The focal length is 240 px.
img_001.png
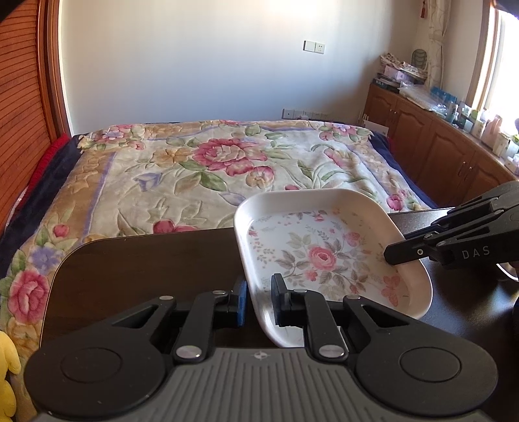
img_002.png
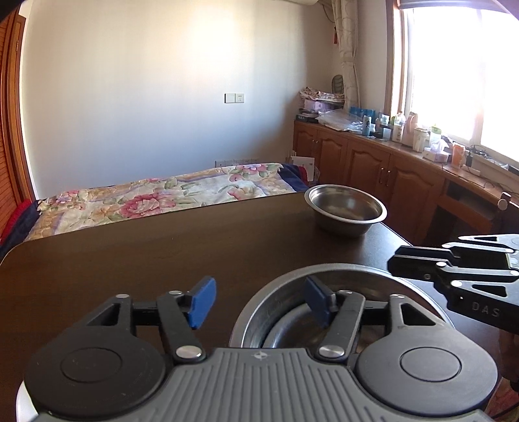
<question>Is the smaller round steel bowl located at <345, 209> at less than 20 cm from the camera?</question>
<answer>no</answer>
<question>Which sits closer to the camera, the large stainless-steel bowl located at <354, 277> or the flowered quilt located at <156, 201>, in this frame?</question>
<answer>Closer: the large stainless-steel bowl</answer>
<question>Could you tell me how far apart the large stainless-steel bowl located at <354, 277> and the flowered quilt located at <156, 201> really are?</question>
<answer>The distance is about 98.1 cm.</answer>
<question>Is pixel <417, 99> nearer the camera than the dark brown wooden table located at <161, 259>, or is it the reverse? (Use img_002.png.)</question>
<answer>Going with the dark brown wooden table located at <161, 259>.</answer>
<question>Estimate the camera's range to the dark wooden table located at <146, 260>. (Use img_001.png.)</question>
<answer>The camera is 16.9 cm from the dark wooden table located at <146, 260>.</answer>
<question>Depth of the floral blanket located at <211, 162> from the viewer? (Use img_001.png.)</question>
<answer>It's 76.7 cm away.</answer>
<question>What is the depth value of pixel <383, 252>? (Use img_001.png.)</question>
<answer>Around 19.2 cm.</answer>
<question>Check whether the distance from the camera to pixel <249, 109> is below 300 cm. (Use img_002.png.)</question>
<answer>yes</answer>
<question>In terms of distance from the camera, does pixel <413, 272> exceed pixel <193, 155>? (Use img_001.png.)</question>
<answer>no</answer>
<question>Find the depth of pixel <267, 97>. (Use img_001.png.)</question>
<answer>I'd say 163.0 cm.</answer>
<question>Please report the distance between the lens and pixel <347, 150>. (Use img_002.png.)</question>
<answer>Close to 152.5 cm.</answer>
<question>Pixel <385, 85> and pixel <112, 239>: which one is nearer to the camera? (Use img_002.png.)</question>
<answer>Pixel <112, 239> sits closer.</answer>
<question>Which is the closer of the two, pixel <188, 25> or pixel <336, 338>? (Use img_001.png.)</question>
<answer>That's pixel <336, 338>.</answer>
